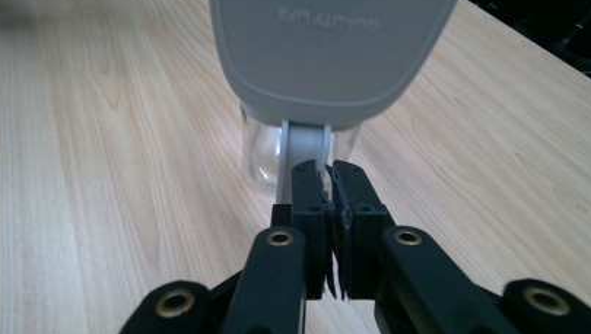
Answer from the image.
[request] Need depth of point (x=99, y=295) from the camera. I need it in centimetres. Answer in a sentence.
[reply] The z-distance from the camera to point (x=99, y=295) is 17.8 cm.
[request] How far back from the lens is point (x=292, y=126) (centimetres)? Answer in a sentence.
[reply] Seen from the camera, point (x=292, y=126) lies at a depth of 11.9 cm.
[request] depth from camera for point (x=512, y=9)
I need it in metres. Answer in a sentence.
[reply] Point (x=512, y=9) sits 1.722 m from the camera.
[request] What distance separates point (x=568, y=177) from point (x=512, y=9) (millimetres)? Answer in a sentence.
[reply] Between point (x=568, y=177) and point (x=512, y=9), the distance is 1959 mm.
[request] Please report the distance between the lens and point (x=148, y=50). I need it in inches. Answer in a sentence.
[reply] Along the camera's viewing axis, point (x=148, y=50) is 12.2 in out.
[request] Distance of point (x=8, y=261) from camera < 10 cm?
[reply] no
